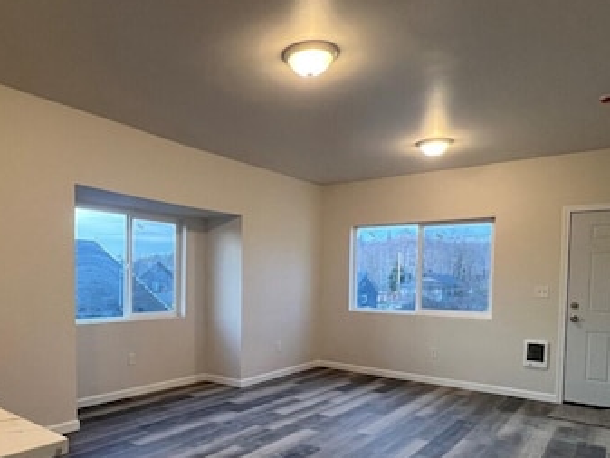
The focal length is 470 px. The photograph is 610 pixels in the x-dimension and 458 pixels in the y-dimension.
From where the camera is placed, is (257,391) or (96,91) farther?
(257,391)

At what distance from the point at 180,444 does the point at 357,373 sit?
3315mm

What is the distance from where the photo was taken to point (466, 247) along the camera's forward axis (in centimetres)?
590

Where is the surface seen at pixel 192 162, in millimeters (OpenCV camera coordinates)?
(-1156, -644, 4732)

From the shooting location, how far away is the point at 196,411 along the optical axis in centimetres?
411

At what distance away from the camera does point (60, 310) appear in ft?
11.0

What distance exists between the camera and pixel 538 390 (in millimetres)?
5234

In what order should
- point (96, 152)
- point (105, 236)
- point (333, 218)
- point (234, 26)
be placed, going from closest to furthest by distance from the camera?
point (234, 26), point (96, 152), point (105, 236), point (333, 218)

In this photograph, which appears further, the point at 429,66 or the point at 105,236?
the point at 105,236

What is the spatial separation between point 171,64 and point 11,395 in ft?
8.19

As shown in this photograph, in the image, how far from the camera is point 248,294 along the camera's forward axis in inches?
212

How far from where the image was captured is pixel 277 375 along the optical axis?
573cm

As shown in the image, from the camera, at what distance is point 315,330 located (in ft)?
21.6

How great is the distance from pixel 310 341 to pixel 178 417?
111 inches

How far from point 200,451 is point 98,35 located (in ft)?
8.96

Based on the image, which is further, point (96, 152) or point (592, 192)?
point (592, 192)

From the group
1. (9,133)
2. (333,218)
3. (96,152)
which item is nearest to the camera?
(9,133)

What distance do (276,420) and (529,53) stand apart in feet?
10.4

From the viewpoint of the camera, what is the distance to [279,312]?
590cm

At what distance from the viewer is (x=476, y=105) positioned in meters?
3.92

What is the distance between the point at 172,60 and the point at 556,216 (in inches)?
165

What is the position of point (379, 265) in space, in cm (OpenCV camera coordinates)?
(90, 52, 645)

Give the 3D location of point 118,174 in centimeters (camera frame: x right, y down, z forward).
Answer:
(-161, -45, 391)
